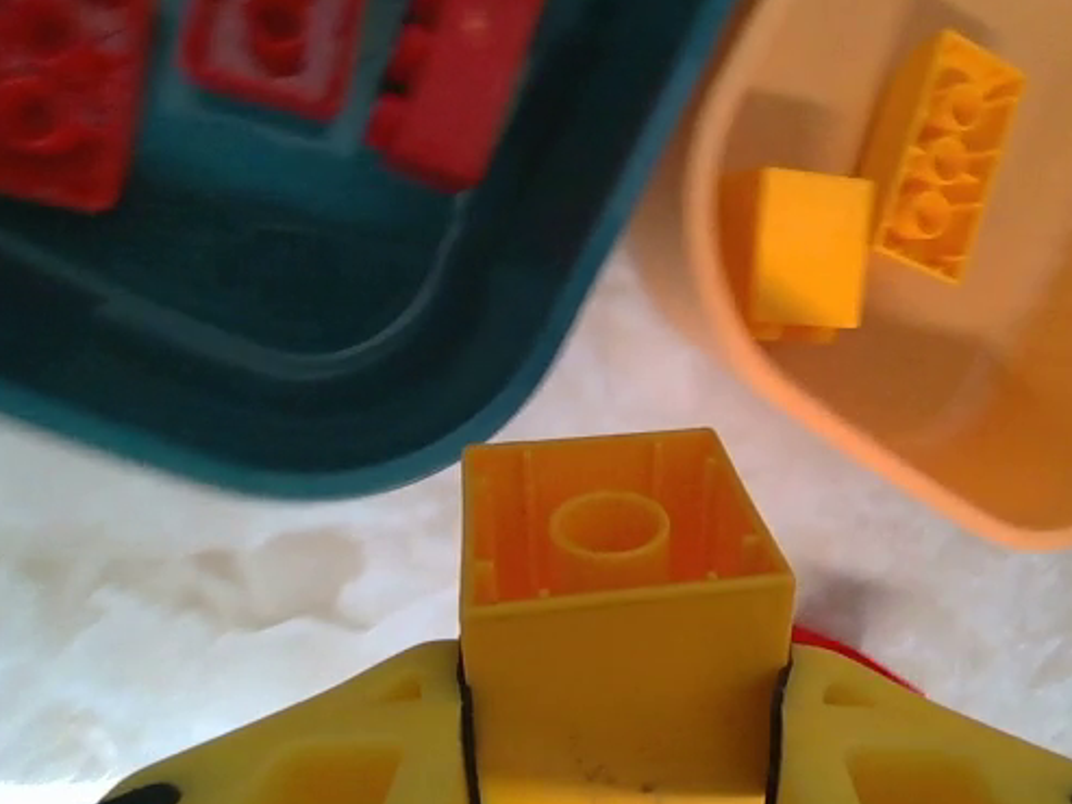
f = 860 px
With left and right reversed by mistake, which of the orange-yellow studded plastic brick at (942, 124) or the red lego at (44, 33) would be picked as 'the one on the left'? The orange-yellow studded plastic brick.
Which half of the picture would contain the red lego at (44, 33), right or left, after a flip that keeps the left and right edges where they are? Left.
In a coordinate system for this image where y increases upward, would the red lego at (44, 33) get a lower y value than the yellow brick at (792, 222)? No.
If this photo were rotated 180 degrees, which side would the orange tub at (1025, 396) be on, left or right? Left.
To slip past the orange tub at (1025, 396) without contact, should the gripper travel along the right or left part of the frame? Left.
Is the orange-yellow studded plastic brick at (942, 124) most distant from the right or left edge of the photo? Left.
